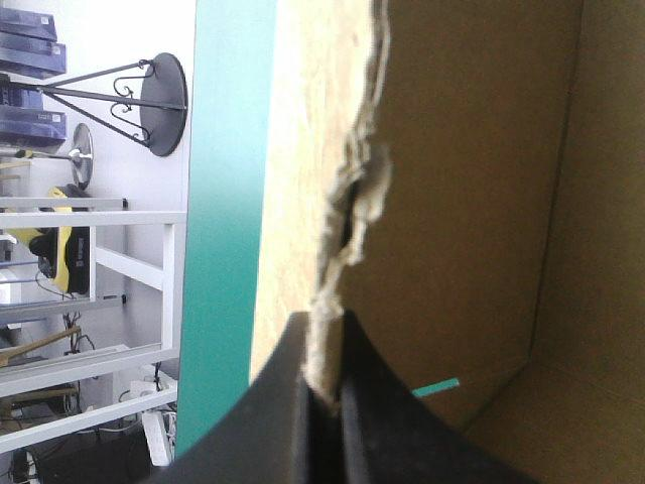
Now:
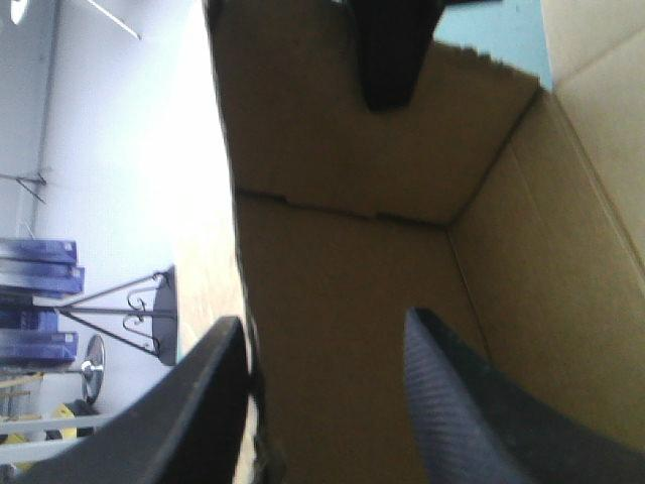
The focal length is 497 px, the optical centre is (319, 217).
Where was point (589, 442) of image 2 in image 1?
on the gripper
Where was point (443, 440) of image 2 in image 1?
on the gripper
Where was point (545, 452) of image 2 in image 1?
on the gripper
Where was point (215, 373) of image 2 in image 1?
on the gripper
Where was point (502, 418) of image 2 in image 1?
on the gripper
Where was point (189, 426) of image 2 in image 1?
on the gripper
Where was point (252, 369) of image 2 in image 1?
on the gripper
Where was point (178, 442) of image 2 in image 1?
on the gripper
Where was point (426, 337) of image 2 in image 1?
on the gripper
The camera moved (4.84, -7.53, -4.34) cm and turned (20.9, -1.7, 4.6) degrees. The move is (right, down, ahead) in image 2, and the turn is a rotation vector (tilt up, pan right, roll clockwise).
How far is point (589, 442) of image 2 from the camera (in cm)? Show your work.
Same point in image 1: it moves with the camera, so can't triangulate
Estimated depth ≈ 6.5 cm
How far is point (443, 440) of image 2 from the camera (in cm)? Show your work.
Same point in image 1: it moves with the camera, so can't triangulate
Estimated depth ≈ 8.8 cm
